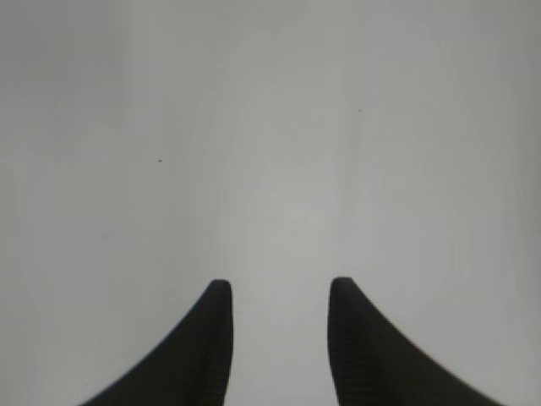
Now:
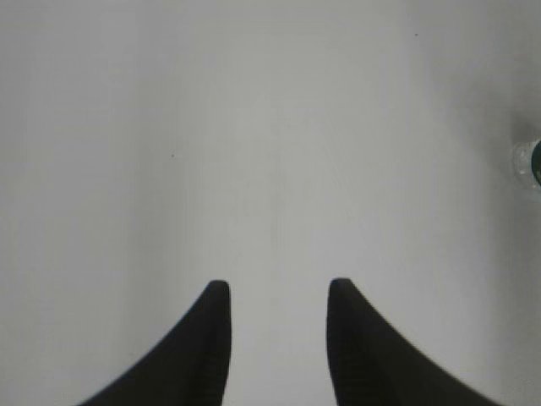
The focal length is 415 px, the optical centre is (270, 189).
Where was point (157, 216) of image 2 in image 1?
[144, 227]
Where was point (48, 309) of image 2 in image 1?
[24, 331]
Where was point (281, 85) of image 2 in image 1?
[322, 35]
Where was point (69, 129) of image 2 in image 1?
[15, 104]
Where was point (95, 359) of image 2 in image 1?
[84, 386]
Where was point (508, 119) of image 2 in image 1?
out of view
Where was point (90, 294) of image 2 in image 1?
[69, 317]
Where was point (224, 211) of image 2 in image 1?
[234, 224]
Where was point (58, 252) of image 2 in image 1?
[25, 266]
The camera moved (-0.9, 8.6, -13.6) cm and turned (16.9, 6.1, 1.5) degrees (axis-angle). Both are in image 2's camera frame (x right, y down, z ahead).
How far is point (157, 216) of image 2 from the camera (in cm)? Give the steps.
Match in image 1: (144, 227)
Lens distortion: small
Corrected for the turn = (144, 227) rotated by (-16.9, -6.1, -1.5) degrees = (84, 367)
Disparity in y = 367 − 216 = 151 px
Pixels from centre = 367 − 189 = 178 px
Depth = (focal length × move down − pixels from centre × move ahead) / disparity = (415 × 8.6 − 178 × (-13.6)) / 151 = (3569 − (-2420.8)) / 151 = 5989.8 / 151 = 39.7 cm
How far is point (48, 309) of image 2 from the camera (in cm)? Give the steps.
Match in image 1: (24, 331)
Lens distortion: small
Corrected for the turn = (24, 331) rotated by (-16.9, -6.1, -1.5) degrees = (-86, 518)
Disparity in y = 518 − 309 = 209 px
Pixels from centre = 518 − 189 = 329 px
Depth = (focal length × move down − pixels from centre × move ahead) / disparity = (415 × 8.6 − 329 × (-13.6)) / 209 = (3569 − (-4474.4)) / 209 = 8043.4 / 209 = 38.5 cm
